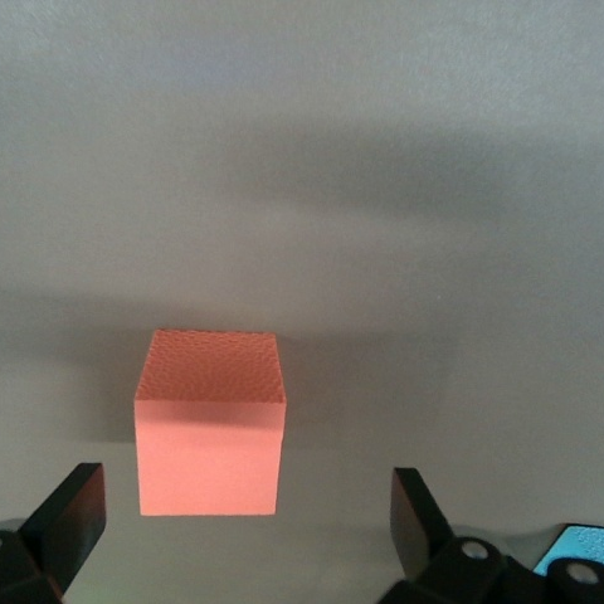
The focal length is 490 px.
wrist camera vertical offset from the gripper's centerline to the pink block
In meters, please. 0.024 metres up.
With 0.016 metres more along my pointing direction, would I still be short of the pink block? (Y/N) Y.
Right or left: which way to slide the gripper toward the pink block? Left.
